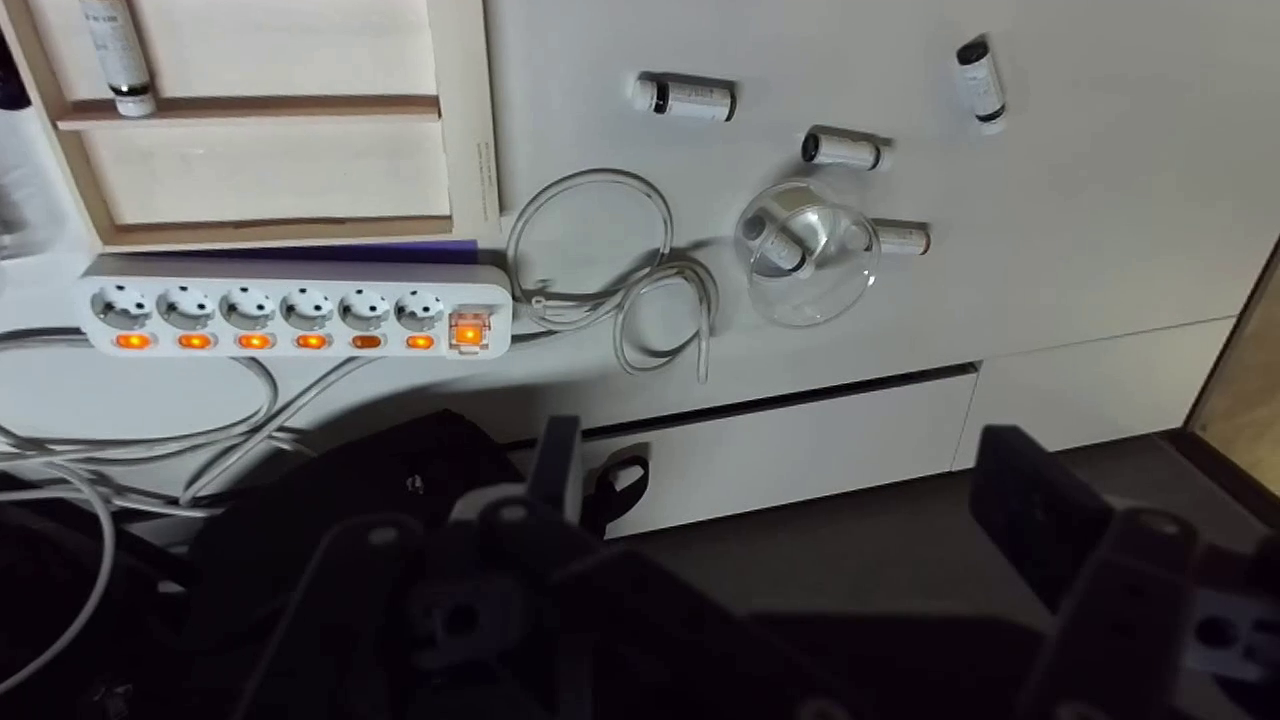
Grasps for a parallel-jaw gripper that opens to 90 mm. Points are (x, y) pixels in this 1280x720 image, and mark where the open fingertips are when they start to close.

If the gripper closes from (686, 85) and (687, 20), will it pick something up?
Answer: No

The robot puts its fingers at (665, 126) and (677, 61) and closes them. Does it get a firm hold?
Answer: Yes

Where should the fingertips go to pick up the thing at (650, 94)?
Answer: [[680, 126], [689, 65]]

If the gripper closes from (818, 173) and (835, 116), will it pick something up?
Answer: Yes

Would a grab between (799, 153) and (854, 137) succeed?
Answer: No

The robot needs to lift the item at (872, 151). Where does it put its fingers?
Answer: [[835, 171], [851, 123]]

